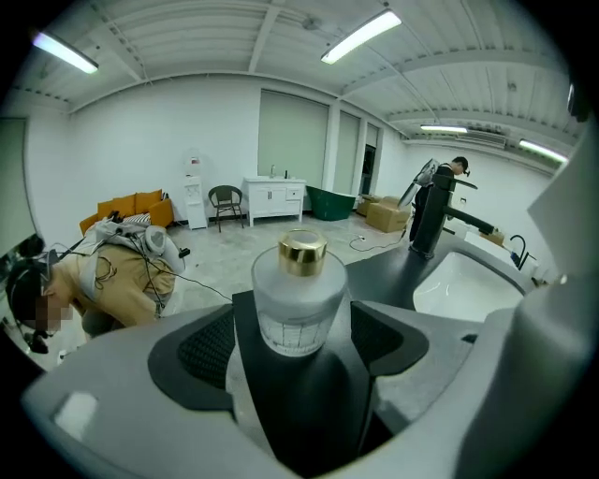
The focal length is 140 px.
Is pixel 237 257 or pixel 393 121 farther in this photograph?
pixel 393 121

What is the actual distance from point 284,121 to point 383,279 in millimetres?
3112

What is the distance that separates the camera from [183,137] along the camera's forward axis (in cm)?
157.8

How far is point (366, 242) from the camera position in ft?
6.875

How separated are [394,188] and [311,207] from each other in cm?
332.7

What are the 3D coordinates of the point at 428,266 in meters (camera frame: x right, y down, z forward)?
(0.261, 0.057, 0.223)

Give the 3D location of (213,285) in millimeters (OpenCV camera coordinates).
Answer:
(-721, 407, 1067)

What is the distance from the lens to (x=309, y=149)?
8.877 feet

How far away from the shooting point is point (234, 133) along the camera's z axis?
192.8 cm

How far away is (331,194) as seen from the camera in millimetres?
2507

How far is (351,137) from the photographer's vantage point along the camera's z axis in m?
2.952

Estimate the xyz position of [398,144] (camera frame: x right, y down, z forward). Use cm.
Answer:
(317.2, -298.7, 344.4)

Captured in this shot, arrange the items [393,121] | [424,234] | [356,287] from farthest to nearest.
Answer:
1. [393,121]
2. [424,234]
3. [356,287]

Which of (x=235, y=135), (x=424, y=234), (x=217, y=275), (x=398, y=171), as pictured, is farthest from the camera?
(x=398, y=171)

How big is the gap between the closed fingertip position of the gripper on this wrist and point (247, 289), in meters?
1.127

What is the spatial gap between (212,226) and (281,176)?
1603mm

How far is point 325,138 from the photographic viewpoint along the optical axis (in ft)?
9.034

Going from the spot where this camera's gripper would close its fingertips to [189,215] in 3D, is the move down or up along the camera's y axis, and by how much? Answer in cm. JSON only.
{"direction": "up", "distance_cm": 40.8}

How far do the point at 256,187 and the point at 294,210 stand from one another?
0.783 meters

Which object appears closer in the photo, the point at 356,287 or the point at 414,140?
the point at 356,287

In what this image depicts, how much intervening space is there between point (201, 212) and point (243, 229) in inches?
29.10

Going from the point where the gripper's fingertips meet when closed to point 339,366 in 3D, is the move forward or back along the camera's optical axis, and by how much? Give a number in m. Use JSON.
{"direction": "back", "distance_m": 0.020}

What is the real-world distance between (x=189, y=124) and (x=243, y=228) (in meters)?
1.960

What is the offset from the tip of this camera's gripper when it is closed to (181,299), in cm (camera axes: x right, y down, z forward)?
(-93.1, 43.4, 76.0)

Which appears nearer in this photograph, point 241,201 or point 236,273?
point 236,273

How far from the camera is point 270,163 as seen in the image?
2.477 m

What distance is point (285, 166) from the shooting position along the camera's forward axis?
264.4cm
